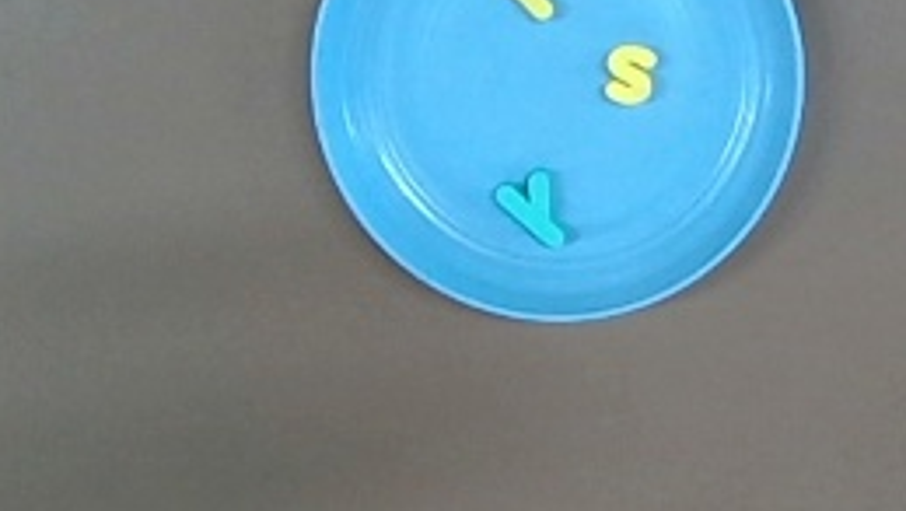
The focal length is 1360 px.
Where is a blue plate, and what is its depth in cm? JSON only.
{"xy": [561, 148], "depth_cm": 56.5}
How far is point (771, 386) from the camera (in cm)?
57.9
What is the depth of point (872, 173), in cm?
56.7
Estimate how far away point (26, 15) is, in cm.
56.9
